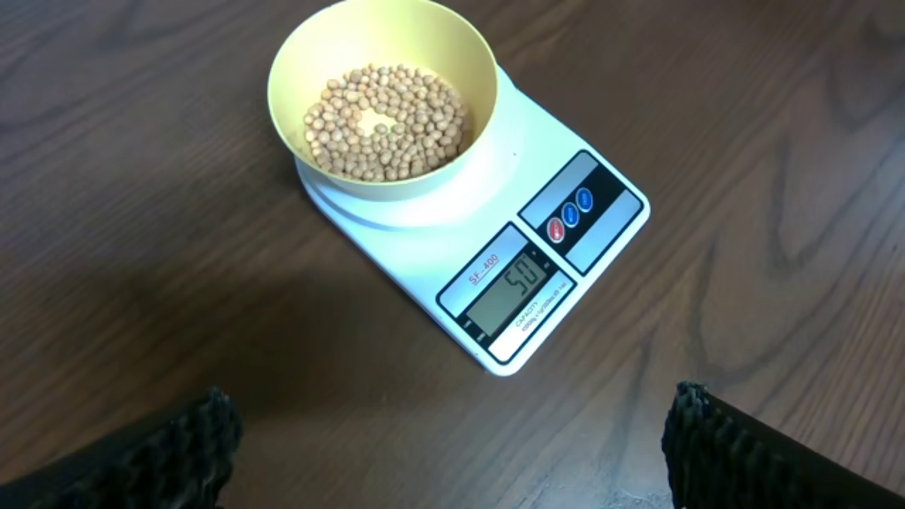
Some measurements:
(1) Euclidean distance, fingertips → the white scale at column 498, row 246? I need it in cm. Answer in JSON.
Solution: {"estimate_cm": 18.5}
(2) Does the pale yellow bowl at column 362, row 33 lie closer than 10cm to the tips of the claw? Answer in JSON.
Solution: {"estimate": false}
